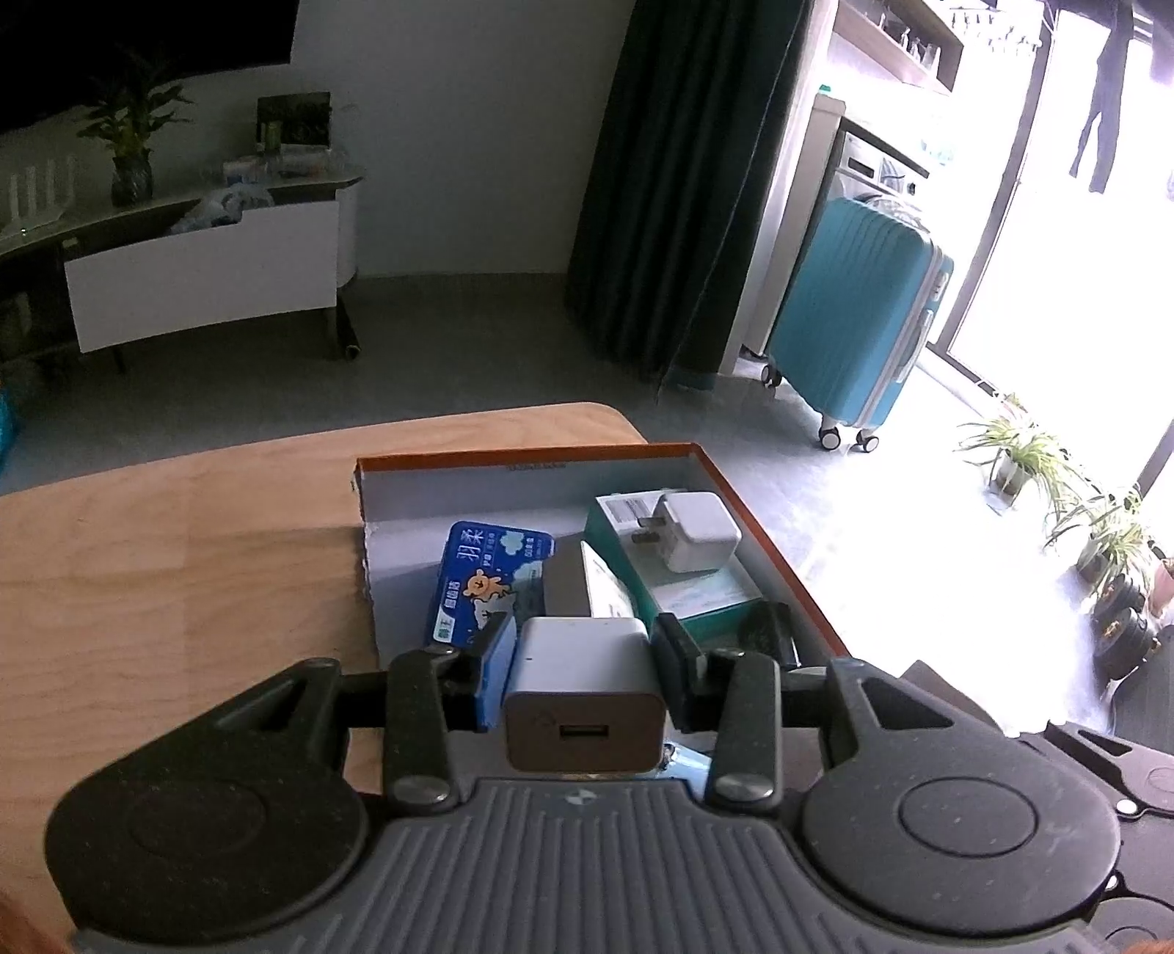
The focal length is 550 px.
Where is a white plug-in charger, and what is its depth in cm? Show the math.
Position in the image: (585, 704)
Edges: (506, 695), (660, 695)
Span in pixels = 660 - 506 = 154 px
True span ~ 3.3 cm
Depth = focal length * true span / span in pixels = 550 * 3.3 / 154 = 11.8 cm
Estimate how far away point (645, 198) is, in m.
1.20
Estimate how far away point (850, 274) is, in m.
1.18
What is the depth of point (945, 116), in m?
1.60
